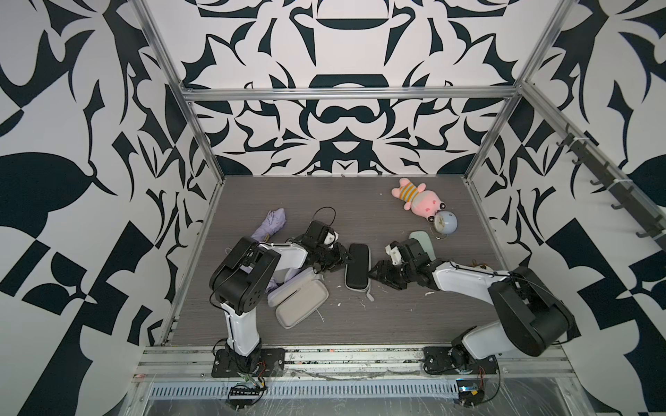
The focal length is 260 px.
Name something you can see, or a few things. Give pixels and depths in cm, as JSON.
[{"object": "pink plush pig toy", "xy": [426, 204], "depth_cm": 104.8}, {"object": "white perforated cable tray", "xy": [363, 389], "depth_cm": 71.4}, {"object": "lavender open umbrella case", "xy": [307, 299], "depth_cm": 85.8}, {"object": "aluminium cage frame", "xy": [521, 89], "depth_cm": 90.6}, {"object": "blue round alarm clock", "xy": [445, 222], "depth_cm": 97.4}]
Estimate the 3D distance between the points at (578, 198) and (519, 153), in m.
0.277
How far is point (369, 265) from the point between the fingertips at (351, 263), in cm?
6.2
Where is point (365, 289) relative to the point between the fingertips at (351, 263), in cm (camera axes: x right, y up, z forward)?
4.0, -6.9, -6.5
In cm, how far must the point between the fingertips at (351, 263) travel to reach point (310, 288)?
16.5
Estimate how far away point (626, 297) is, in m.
0.602
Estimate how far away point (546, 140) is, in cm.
83.5
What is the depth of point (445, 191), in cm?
120.9
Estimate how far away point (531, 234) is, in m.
0.890
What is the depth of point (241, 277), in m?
0.511
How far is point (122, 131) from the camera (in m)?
0.698
